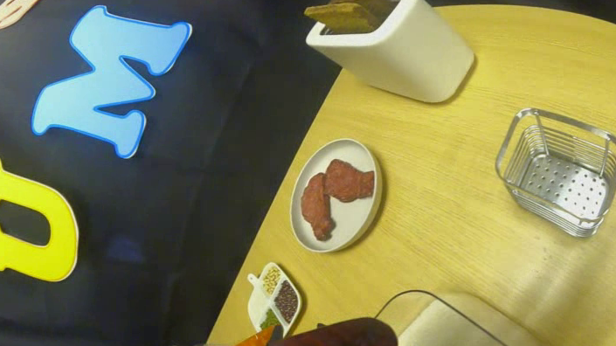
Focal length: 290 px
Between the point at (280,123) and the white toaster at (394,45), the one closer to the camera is the white toaster at (394,45).
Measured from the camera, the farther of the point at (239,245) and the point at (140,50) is the point at (239,245).
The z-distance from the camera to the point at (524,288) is 7.5 in.
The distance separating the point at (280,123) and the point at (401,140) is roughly 13.8 in.
